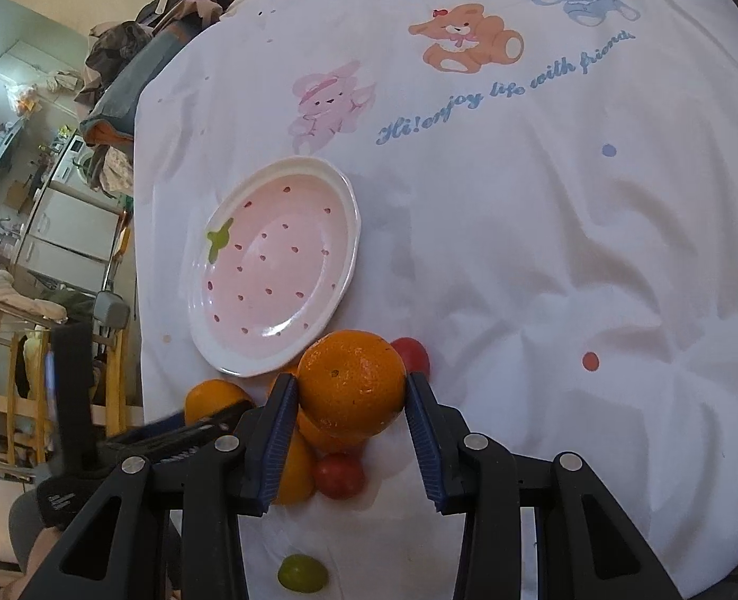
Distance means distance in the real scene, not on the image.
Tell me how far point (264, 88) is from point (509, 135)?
0.352 meters

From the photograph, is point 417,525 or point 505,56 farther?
point 505,56

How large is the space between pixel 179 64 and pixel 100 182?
0.446 metres

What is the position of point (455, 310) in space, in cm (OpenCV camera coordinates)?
(5.1, 0.6, 19.0)

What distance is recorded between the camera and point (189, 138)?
16.27 inches

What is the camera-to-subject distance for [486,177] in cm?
19.8

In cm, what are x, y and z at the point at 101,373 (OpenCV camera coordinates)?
(-155.6, 43.5, 140.2)

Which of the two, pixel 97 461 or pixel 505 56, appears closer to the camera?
pixel 97 461

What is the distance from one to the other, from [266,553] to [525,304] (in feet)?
0.828

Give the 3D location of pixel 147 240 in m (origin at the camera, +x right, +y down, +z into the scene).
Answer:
(-0.321, -0.088, 0.391)

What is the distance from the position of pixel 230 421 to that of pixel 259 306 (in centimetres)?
11.7

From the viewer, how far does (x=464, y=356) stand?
0.593 feet

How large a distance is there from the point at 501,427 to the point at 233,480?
136 mm

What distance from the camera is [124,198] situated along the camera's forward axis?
206.9 centimetres

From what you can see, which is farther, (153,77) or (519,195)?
(153,77)

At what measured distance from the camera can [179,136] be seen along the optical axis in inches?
15.86

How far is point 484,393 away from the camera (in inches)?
6.56

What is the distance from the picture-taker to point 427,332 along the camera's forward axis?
0.645 ft

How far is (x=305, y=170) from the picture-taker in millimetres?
270

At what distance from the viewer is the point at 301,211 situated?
0.929 feet

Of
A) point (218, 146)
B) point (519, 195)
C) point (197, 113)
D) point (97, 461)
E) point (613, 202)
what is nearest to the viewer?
point (97, 461)

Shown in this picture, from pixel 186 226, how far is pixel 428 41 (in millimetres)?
356

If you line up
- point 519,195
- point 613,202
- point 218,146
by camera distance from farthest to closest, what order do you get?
point 218,146
point 519,195
point 613,202
